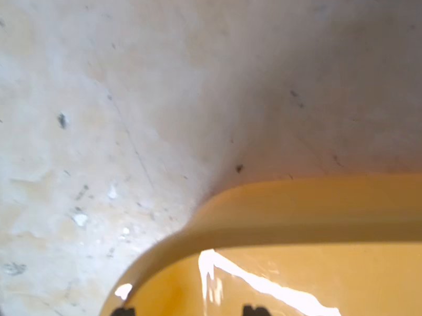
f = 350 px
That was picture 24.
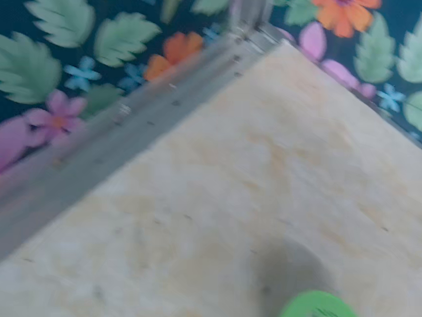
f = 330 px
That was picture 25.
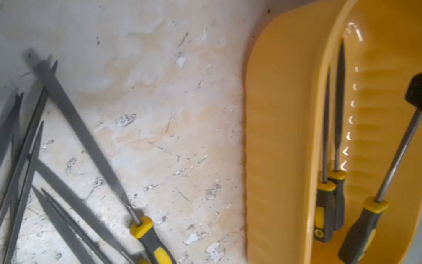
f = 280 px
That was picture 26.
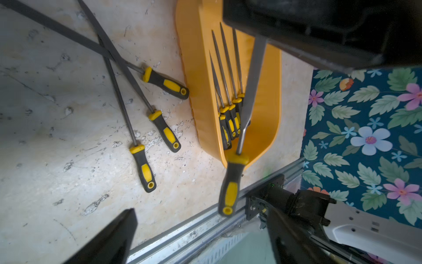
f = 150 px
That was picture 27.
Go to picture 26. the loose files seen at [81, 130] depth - 0.156 m
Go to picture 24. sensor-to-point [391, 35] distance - 0.133 m
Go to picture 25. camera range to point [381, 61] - 0.397 m
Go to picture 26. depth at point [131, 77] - 0.176 m
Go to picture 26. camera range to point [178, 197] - 0.215 m
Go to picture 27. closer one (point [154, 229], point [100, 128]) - Point [100, 128]
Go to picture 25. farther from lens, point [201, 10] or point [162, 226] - Point [201, 10]
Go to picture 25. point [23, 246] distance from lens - 0.283 m
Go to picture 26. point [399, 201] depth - 0.323 m
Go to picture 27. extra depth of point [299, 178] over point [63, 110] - 0.484 m
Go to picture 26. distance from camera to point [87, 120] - 0.160 m
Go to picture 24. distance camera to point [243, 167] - 0.153 m
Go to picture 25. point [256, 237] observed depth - 0.299 m
